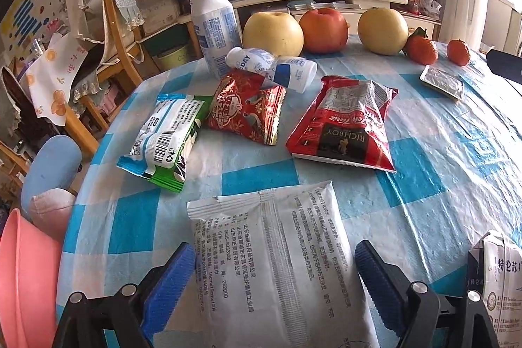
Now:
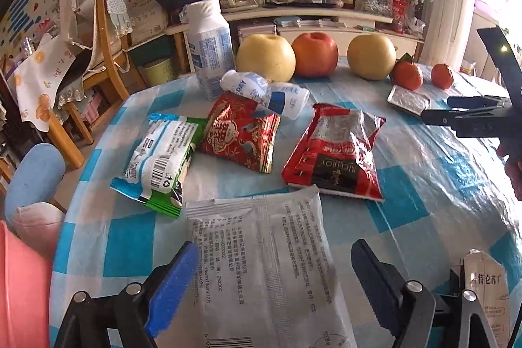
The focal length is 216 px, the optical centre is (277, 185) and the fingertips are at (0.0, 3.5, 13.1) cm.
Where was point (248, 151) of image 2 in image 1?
[252, 123]
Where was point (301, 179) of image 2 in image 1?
[306, 148]
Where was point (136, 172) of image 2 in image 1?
[140, 149]
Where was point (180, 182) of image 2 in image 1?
[184, 156]
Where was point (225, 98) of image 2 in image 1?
[231, 74]
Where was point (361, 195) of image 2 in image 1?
[371, 165]
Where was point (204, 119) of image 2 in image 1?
[211, 96]
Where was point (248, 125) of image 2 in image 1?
[252, 98]
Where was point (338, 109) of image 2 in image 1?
[347, 80]
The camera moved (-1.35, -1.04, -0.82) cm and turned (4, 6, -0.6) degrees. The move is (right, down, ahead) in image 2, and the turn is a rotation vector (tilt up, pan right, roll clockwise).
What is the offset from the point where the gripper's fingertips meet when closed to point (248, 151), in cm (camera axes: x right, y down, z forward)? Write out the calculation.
In image 1: (252, 123)
Lens distortion: small
Without the rotation = (252, 123) rotated by (-4, -6, 0.6) degrees = (230, 138)
Shift in x = 230 − 248 = -18 px
Pixels from centre = 230 − 277 = -47 px
Depth = (focal length × move right − pixels from centre × move ahead) / shift = (216 × (-1.35) − (-47) × (-0.82)) / (-18) = (-291.6 − 38.54) / (-18) = -330.14 / (-18) = 18.3 cm
Right of the camera = (x − centre x) × depth / focal length = (248 − 277) × 18.3 / 216 = -2.5 cm
Down from the camera = (y − centre y) × depth / focal length = (151 − 185) × 18.3 / 216 = -2.9 cm
From the fingertips = (right, down, depth) − fingertips = (-2.5, -2.9, 18.3) − (0.0, 3.5, 13.1) = (-2.5, -6.4, 5.2) cm
Between the fingers? no
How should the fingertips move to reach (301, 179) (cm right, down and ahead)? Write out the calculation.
In image 1: (306, 148)
Lens distortion: small
Without the rotation = (306, 148) rotated by (-4, -6, 0.6) degrees = (283, 164)
Shift in x = 283 − 301 = -18 px
Pixels from centre = 283 − 277 = 6 px
Depth = (focal length × move right − pixels from centre × move ahead) / shift = (216 × (-1.35) − 6 × (-0.82)) / (-18) = (-291.6 − (-4.92)) / (-18) = -286.68 / (-18) = 15.9 cm
Right of the camera = (x − centre x) × depth / focal length = (301 − 277) × 15.9 / 216 = 1.8 cm
Down from the camera = (y − centre y) × depth / focal length = (179 − 185) × 15.9 / 216 = -0.4 cm
From the fingertips = (right, down, depth) − fingertips = (1.8, -0.4, 15.9) − (0.0, 3.5, 13.1) = (1.8, -3.9, 2.8) cm
Between the fingers? no
